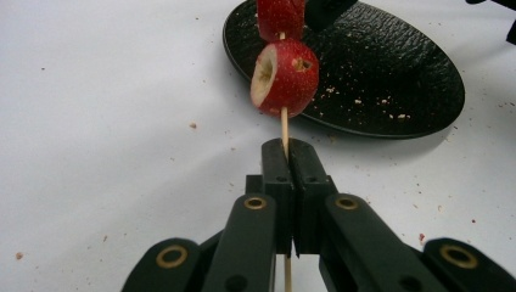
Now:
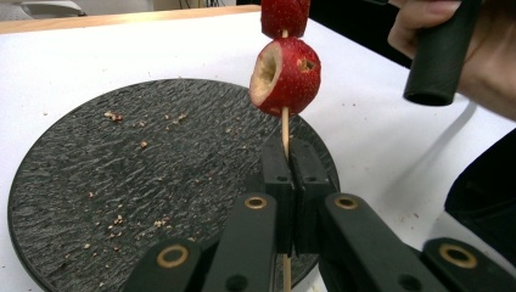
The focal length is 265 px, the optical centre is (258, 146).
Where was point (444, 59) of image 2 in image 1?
out of view
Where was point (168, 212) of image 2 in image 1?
[332, 84]
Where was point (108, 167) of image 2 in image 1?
hidden
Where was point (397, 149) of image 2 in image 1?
[486, 58]
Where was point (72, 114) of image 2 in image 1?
[235, 12]
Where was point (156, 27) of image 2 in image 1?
out of view
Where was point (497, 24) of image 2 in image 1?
out of view
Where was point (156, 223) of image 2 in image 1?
[327, 90]
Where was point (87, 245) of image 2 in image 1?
hidden
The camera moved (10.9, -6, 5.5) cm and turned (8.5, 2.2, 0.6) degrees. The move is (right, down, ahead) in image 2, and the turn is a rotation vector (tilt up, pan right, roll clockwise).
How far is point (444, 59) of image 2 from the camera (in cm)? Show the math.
In image 1: out of view, so can't triangulate
Depth by eye ~ 13.1 cm
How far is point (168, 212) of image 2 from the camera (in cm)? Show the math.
In image 1: (332, 84)
Lens distortion: small
Corrected for the turn = (332, 84) rotated by (-8.5, -2.2, -0.6) degrees = (319, 124)
Shift in x = 319 - 168 = 151 px
Pixels from centre = 319 - 258 = 61 px
Depth = (focal length * move right - pixels from centre * move ahead) / shift = (265 * 10.9 - 61 * 5.5) / 151 = (2888.5 - 335.5) / 151 = 2553 / 151 = 16.9 cm
